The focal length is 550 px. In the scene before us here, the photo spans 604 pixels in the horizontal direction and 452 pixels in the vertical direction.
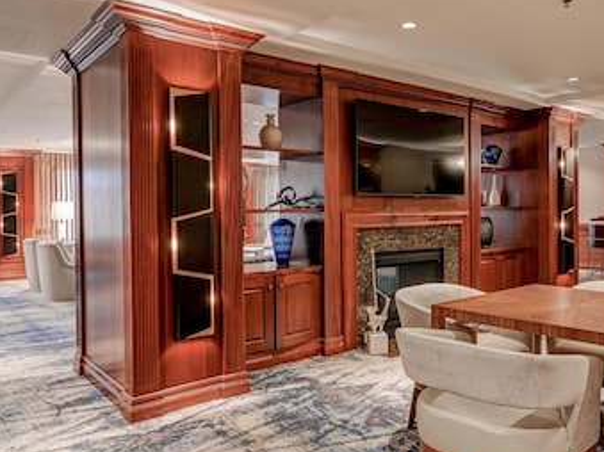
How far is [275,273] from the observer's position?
4.69 metres

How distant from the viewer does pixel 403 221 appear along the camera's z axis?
5.41 m

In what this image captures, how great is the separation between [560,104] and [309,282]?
4.08 m

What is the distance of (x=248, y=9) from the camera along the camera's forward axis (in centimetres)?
354

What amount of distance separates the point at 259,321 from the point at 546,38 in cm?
327

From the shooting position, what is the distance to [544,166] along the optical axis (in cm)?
657

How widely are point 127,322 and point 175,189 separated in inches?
35.0

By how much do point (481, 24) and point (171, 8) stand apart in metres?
2.16

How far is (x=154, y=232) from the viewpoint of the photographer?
368 cm

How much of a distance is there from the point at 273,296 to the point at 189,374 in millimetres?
1050

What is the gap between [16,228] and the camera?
11847mm

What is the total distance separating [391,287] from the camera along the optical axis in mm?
5441

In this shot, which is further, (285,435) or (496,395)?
(285,435)

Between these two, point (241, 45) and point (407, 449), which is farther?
point (241, 45)

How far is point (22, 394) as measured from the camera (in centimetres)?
433

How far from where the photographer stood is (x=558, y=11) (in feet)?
11.8

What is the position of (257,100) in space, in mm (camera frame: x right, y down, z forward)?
(-382, -1172, 5267)

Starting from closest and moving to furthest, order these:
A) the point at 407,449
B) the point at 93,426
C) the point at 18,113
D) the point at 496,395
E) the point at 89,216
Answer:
1. the point at 496,395
2. the point at 407,449
3. the point at 93,426
4. the point at 89,216
5. the point at 18,113

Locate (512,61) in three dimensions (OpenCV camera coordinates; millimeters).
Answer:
(1984, -1557, 4923)

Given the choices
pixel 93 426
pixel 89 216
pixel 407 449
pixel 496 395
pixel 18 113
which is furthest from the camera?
pixel 18 113

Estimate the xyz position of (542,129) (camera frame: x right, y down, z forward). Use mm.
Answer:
(3067, -1241, 6605)

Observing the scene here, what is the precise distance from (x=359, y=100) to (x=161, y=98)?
6.49ft

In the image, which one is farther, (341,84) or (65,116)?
(65,116)
